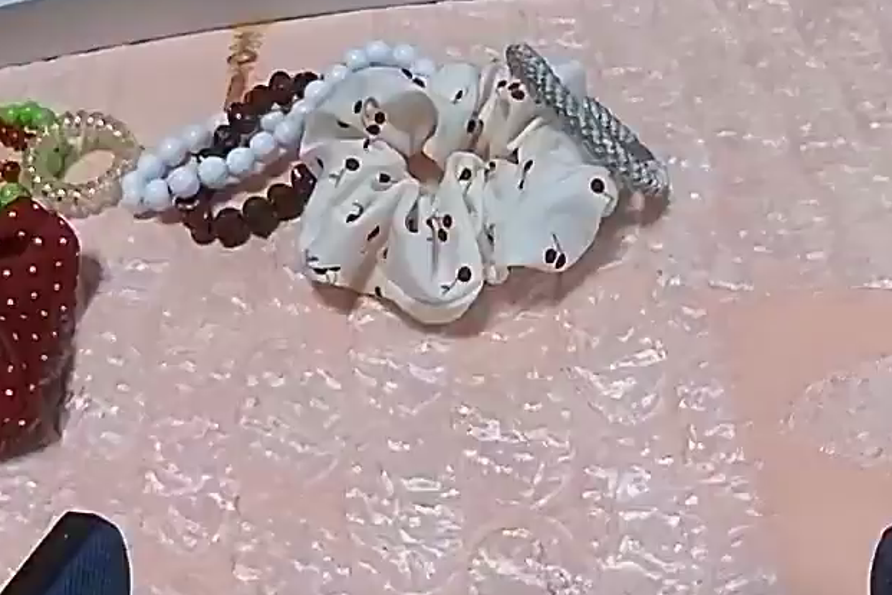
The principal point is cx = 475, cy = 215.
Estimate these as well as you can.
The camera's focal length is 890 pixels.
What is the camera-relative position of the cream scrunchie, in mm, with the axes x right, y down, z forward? (-9, -22, 218)
